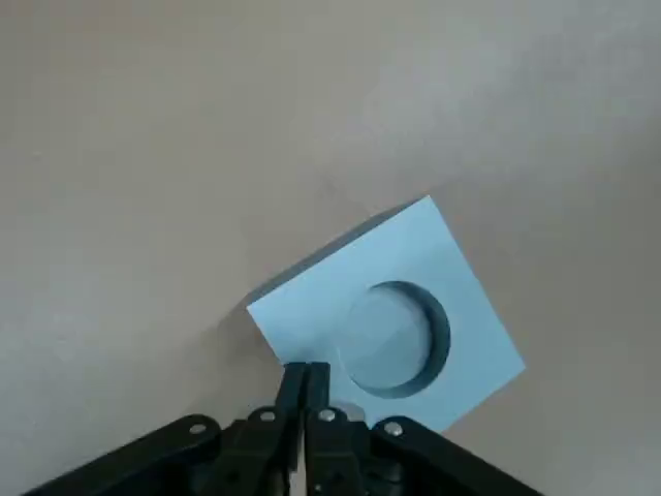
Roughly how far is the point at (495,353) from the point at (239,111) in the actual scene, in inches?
About 7.3 inches.
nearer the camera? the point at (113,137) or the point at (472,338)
The point at (472,338).
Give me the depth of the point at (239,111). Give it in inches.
About 9.1 inches.
